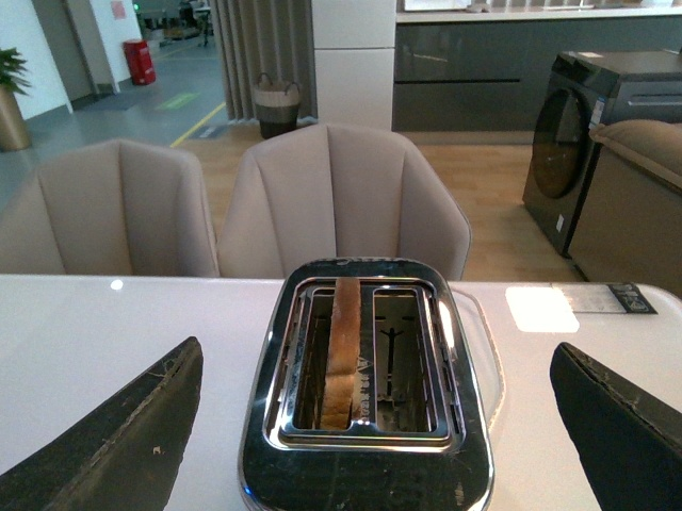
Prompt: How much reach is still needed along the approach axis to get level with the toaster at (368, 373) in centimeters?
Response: 14.4 cm

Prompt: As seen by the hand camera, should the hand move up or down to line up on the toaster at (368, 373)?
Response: down

